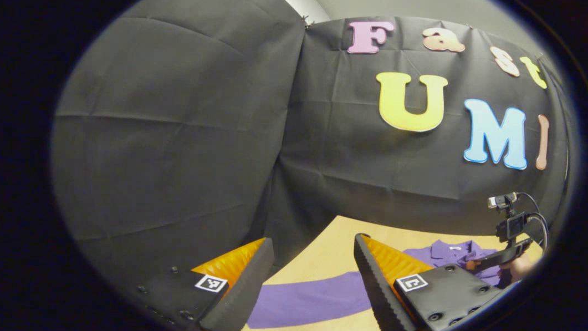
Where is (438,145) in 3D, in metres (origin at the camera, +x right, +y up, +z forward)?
(0.616, 0.092, 0.573)

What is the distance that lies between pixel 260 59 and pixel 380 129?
29.34 inches

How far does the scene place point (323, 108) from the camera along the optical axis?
928mm

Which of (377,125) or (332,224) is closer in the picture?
(332,224)

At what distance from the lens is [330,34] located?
0.908 meters

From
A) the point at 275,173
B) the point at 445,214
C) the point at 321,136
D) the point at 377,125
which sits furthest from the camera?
the point at 275,173

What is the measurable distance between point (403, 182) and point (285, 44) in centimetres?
115.4

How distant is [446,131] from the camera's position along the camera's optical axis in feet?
1.787

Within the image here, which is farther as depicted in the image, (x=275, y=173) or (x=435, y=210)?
(x=275, y=173)

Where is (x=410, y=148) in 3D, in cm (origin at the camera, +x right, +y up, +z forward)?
(50.8, 8.2, 65.3)

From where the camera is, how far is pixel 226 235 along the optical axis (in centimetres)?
77.7

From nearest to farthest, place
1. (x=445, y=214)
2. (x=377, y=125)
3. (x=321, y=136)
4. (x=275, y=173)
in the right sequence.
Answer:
(x=445, y=214) → (x=377, y=125) → (x=321, y=136) → (x=275, y=173)

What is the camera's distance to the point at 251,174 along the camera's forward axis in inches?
35.41

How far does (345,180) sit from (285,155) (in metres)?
0.407

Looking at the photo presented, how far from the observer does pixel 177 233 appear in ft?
1.728

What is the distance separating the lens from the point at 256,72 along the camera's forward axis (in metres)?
0.780

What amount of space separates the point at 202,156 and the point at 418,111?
96.3 cm

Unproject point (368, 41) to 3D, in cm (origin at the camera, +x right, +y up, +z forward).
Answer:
(43.7, 87.4, 76.4)

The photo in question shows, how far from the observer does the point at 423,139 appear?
2.025 ft

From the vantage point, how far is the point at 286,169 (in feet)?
3.463

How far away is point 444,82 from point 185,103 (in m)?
1.146

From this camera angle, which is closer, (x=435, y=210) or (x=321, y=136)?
(x=435, y=210)

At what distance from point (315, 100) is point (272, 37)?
0.530 meters
